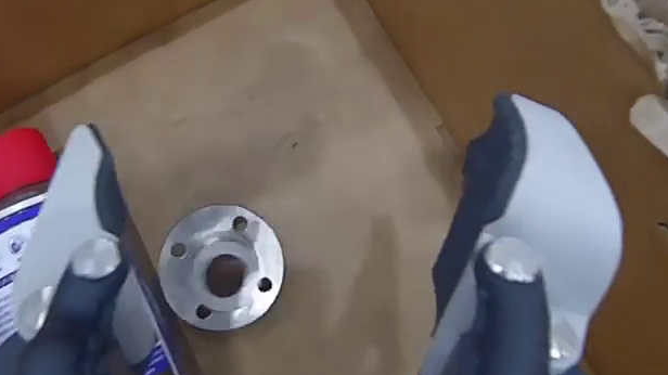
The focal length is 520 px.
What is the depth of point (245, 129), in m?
0.257
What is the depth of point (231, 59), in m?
0.264
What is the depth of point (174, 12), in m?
0.260
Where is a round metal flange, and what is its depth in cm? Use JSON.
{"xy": [225, 259], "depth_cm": 24.2}
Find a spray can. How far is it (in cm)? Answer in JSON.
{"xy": [12, 168], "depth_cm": 21.1}
